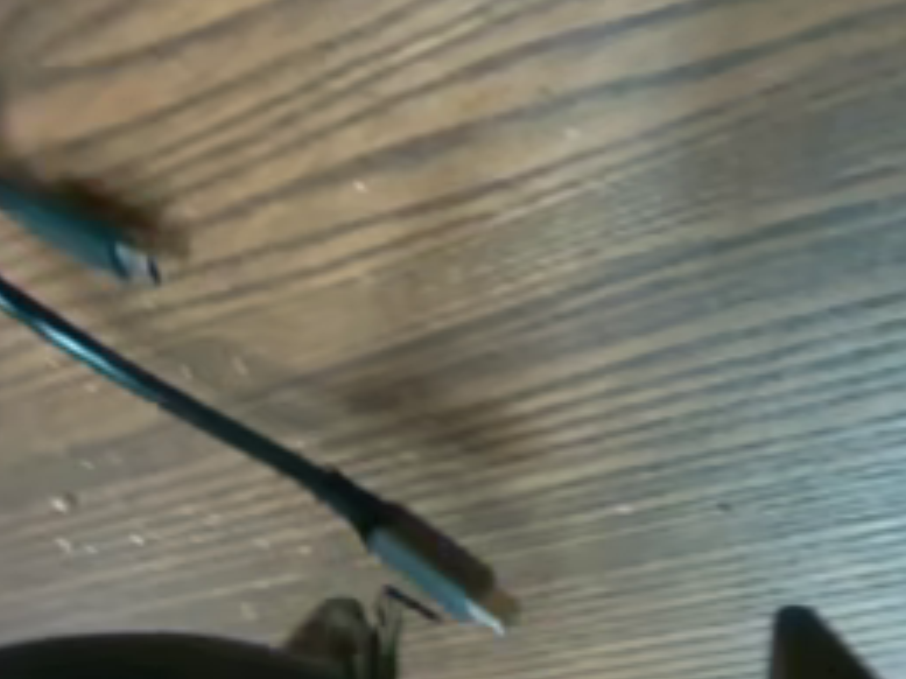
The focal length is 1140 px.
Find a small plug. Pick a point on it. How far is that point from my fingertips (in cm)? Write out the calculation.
Where the fingertips would meet: at (593, 659), depth ≈ 9.5 cm
Small plug: at (414, 547), depth ≈ 22.4 cm
Ahead = object depth - fingertip depth = 22.4 - 9.5 = 12.9 cm
Right of the fingertips ≈ -3.6 cm
Down from the fingertips ≈ 2.5 cm
Total distance = √(ahead² + right² + down²) = √(12.9² + (-3.6)² + 2.5²) = 13.6 cm
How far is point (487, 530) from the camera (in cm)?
22.2
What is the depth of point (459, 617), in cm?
23.0
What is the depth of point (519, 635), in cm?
23.0
